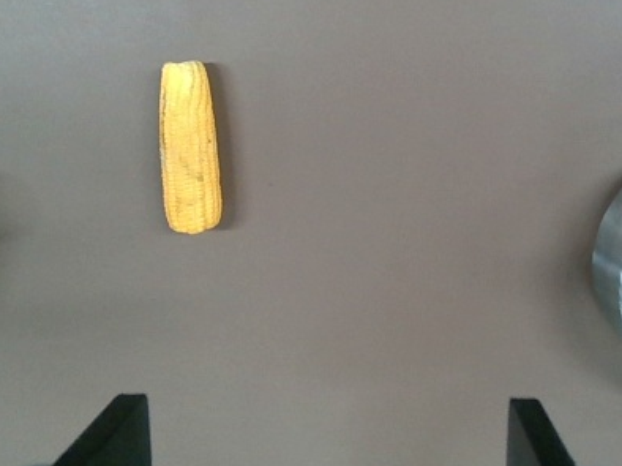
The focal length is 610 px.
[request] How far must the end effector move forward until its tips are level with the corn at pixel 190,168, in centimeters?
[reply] 39.0
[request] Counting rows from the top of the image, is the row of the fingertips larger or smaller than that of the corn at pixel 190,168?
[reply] larger
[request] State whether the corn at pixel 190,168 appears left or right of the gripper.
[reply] left
